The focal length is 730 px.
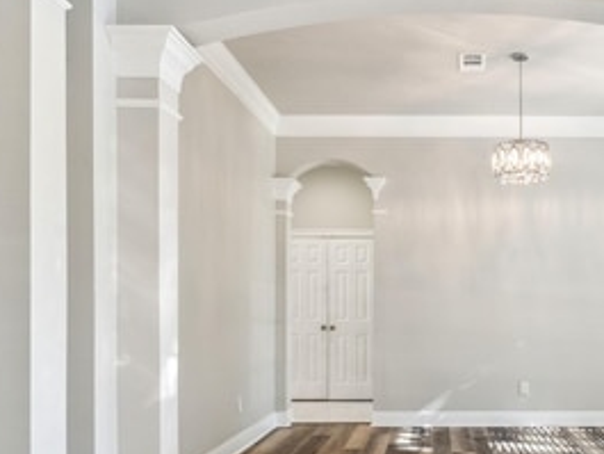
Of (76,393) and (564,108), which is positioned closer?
(76,393)

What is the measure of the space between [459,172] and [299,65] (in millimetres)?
2054

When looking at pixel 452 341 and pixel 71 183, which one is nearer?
pixel 71 183

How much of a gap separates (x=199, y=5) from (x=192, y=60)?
289 millimetres

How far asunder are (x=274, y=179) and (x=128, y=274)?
12.6 feet

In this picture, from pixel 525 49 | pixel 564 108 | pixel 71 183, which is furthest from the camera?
pixel 564 108

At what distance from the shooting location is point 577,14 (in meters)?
3.50

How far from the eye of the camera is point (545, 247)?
6.76 m

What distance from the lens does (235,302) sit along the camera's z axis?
5901 millimetres

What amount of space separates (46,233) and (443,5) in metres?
2.07

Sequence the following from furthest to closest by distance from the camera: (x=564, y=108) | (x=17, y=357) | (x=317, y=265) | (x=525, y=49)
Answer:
(x=317, y=265) → (x=564, y=108) → (x=525, y=49) → (x=17, y=357)

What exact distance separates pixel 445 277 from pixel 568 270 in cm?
120

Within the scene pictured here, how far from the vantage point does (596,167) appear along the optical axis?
676 cm

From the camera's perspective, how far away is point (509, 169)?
18.6ft

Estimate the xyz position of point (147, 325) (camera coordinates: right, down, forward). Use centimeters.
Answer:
(-69, 47, 352)

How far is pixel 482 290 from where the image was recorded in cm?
683

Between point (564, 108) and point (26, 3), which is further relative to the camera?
point (564, 108)

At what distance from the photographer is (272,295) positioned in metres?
7.26

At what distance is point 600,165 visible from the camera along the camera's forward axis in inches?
266

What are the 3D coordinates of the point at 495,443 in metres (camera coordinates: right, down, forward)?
(1.63, 1.83, 5.82)

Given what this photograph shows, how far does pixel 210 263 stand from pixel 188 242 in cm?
45

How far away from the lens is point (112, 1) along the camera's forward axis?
3.74m

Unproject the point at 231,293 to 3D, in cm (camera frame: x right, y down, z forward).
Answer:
(-52, 53, 579)
